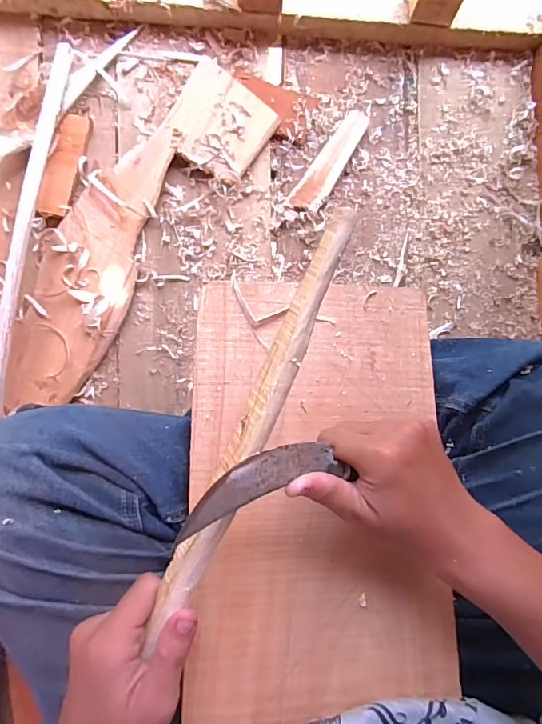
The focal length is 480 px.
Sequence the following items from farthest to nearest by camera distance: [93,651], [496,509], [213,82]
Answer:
1. [213,82]
2. [496,509]
3. [93,651]

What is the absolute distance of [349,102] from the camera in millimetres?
580

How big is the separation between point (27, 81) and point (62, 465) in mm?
473

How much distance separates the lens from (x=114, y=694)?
0.280 metres

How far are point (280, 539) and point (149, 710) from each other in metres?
0.127

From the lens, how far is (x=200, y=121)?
543mm

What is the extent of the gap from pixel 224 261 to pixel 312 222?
11.4 cm

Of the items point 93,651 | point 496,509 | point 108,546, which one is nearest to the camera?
point 93,651

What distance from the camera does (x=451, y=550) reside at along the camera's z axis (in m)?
0.286

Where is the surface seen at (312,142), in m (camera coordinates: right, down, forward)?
(0.051, -0.266, 0.572)

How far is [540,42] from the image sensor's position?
0.558 metres

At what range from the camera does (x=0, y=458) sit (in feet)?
1.076

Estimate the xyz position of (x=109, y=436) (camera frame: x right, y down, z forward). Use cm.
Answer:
(-11.9, 5.5, 36.2)

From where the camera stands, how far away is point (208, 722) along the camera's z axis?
0.328 metres

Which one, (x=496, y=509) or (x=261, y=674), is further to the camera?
(x=496, y=509)

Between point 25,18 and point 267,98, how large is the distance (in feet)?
0.945

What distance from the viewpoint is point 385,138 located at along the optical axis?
0.579m

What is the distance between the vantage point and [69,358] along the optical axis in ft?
1.782

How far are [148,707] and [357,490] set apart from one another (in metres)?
0.170

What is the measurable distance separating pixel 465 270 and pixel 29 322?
512 millimetres

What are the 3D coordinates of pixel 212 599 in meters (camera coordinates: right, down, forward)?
(-0.040, 0.166, 0.340)

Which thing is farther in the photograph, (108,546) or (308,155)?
(308,155)

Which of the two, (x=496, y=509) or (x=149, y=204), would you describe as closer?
(x=496, y=509)
